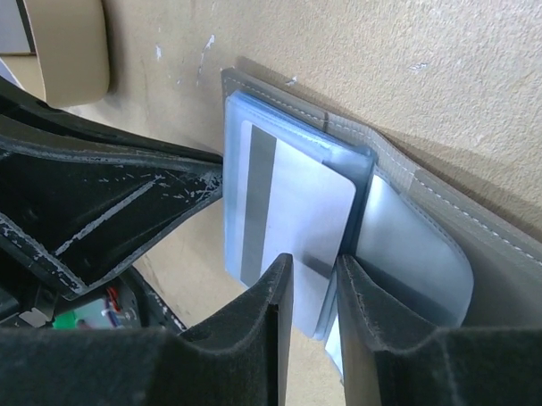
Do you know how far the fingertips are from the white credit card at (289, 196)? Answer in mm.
26
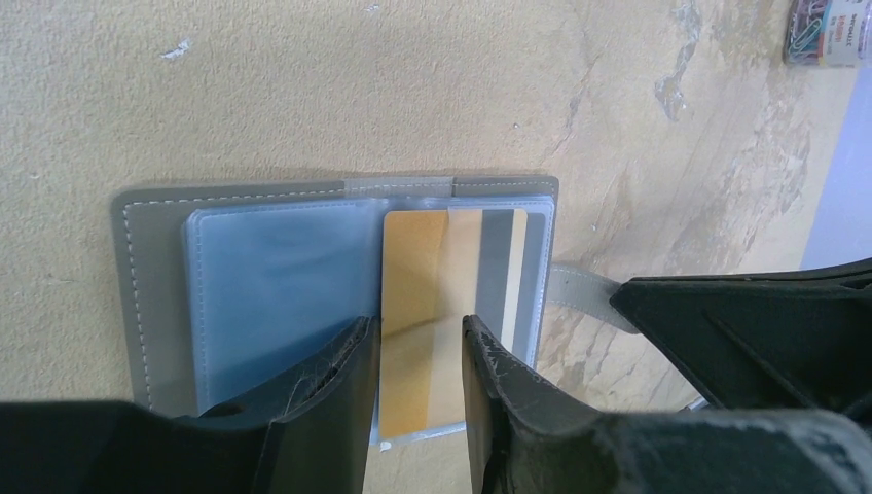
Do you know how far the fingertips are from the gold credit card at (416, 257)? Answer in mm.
23
